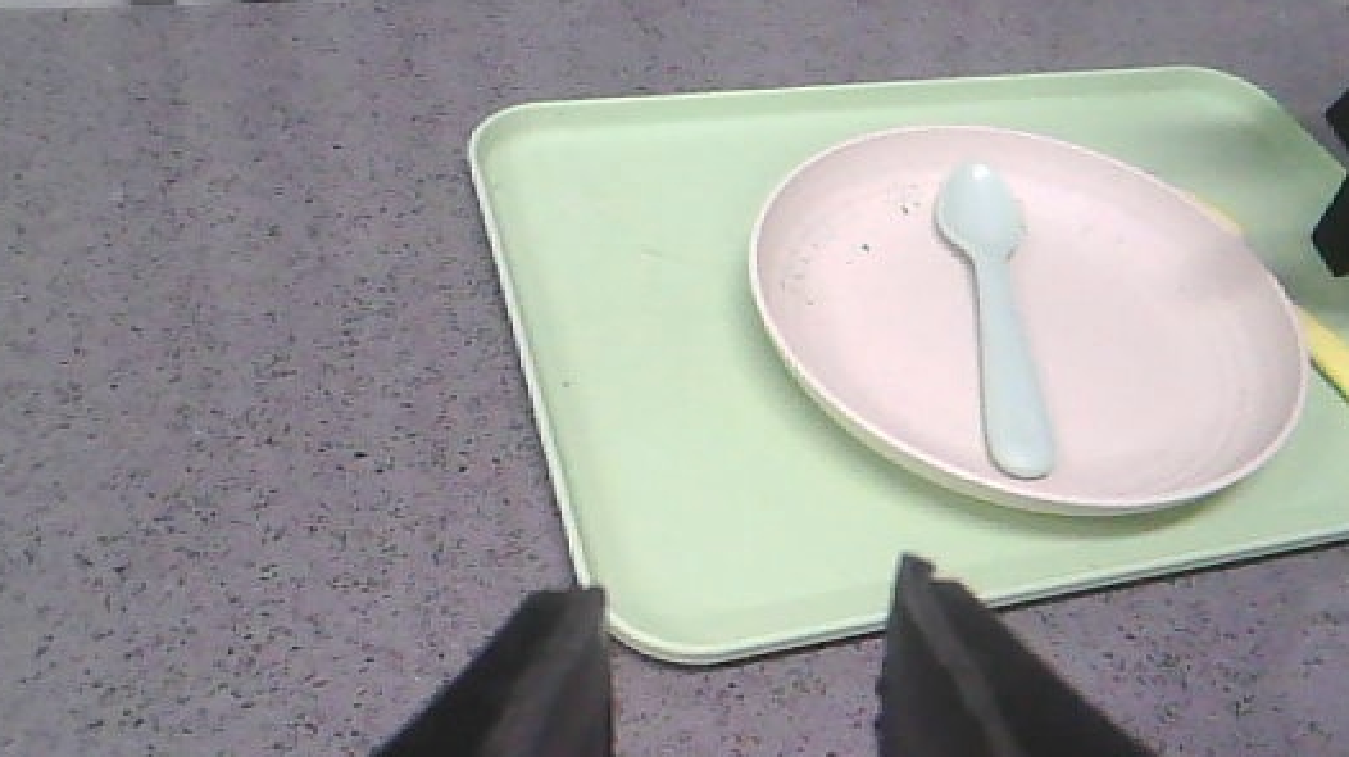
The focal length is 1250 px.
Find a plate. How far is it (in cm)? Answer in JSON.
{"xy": [1163, 332], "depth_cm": 47.4}
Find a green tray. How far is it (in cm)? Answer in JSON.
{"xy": [739, 529], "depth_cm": 38.9}
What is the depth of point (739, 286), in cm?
47.0
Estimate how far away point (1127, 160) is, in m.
0.57
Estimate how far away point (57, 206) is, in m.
0.46
